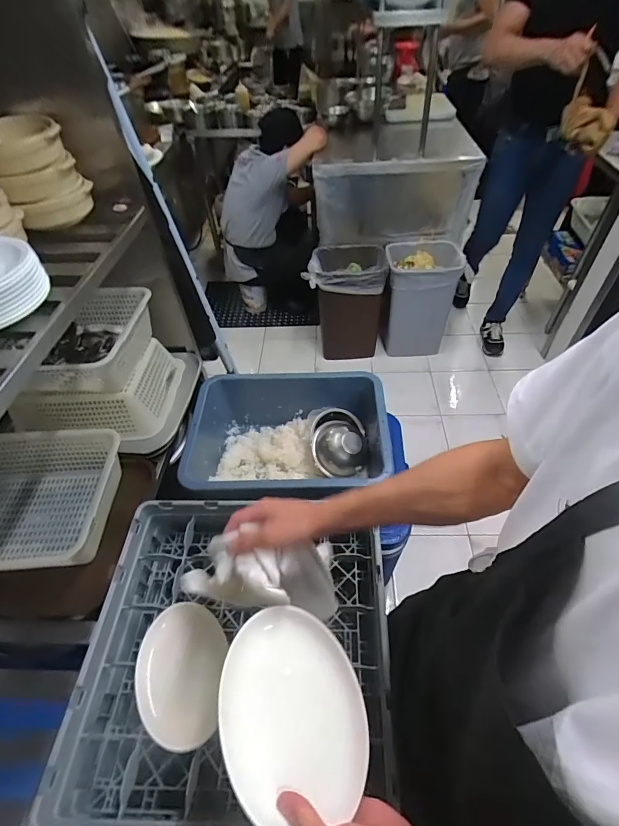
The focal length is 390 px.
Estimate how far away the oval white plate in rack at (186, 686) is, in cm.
62.5
